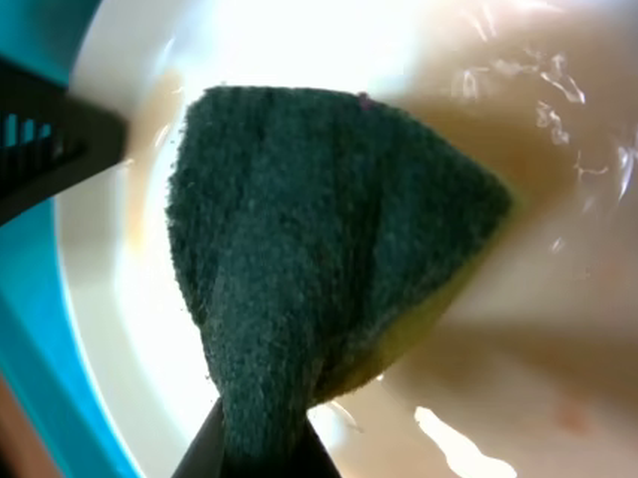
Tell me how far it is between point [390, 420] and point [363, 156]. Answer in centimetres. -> Roughly 7.0 centimetres
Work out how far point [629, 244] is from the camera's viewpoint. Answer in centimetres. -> Roughly 9.4 centimetres
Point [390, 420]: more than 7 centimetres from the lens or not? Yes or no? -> Yes
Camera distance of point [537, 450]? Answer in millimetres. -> Roughly 108 millimetres
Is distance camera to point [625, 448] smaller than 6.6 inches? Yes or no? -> Yes
